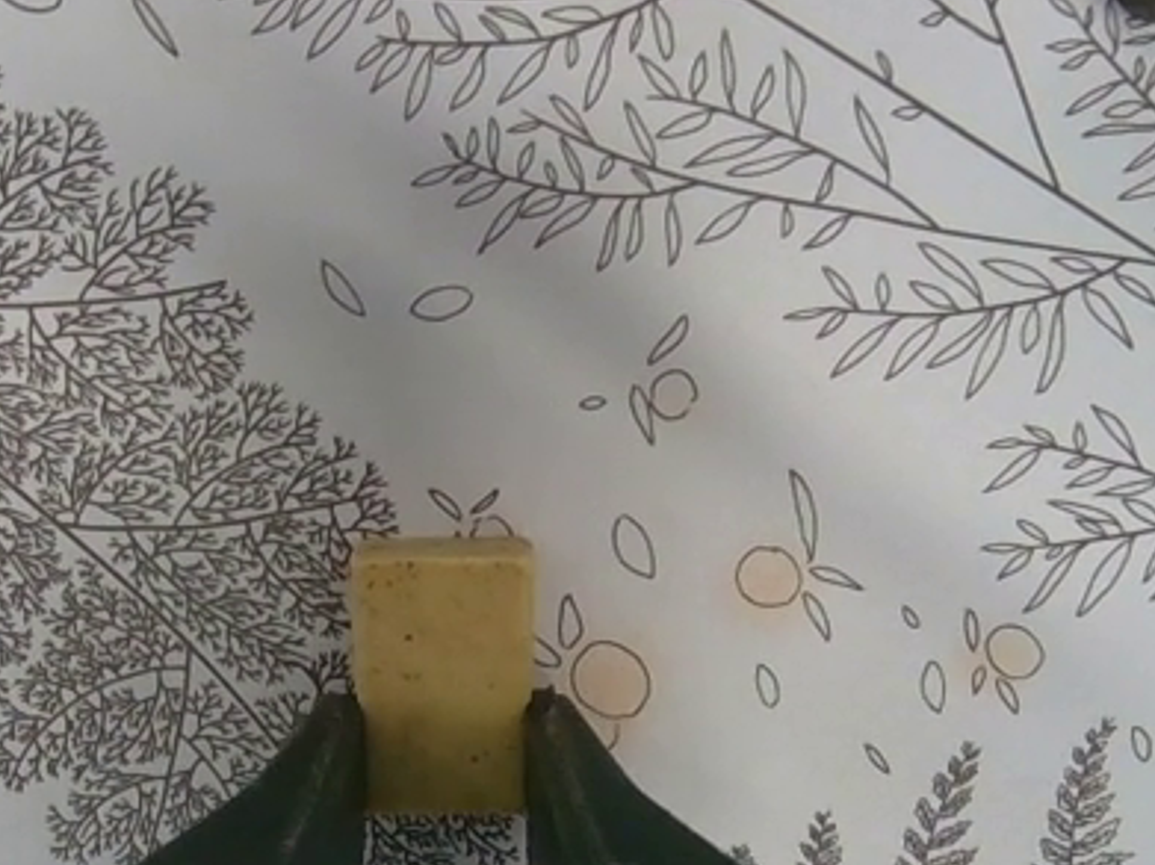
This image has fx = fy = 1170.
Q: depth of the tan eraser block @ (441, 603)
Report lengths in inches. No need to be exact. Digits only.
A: 5
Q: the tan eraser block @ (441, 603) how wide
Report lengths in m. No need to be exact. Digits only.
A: 0.02
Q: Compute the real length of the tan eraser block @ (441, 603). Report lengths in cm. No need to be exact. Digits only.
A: 3
